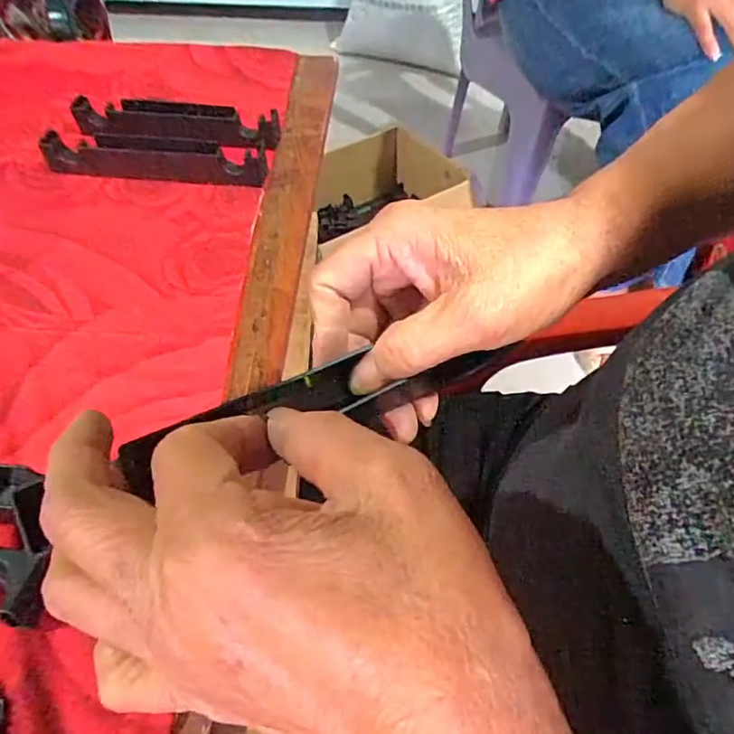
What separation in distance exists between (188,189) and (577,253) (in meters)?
0.378

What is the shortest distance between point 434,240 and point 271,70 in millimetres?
507

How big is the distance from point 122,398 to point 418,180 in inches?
38.40

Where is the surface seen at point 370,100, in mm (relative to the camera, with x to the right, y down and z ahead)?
(9, -732, 1515)

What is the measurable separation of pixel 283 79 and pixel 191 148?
0.188 metres

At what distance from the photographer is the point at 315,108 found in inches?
22.78

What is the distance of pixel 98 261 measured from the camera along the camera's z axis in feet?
1.424

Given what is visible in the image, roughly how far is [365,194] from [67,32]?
0.592 metres

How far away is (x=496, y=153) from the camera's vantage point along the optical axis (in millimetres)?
1388

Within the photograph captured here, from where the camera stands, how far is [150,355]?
373 millimetres

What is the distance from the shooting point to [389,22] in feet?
4.888

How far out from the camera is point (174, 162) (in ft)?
1.558

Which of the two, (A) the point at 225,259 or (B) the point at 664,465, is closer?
(B) the point at 664,465

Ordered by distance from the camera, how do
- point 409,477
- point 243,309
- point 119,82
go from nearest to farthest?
1. point 409,477
2. point 243,309
3. point 119,82

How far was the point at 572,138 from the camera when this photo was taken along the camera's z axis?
4.337ft

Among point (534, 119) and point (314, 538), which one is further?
point (534, 119)

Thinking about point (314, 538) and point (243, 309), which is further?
point (243, 309)

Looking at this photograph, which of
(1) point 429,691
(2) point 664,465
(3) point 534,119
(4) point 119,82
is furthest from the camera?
(3) point 534,119

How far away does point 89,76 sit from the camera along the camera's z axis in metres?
0.618

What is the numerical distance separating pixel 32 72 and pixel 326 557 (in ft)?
2.301

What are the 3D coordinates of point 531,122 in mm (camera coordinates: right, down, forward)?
(351, -523, 1178)

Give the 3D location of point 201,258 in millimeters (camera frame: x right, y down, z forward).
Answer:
(-131, -86, 434)

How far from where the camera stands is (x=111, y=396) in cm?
35.5
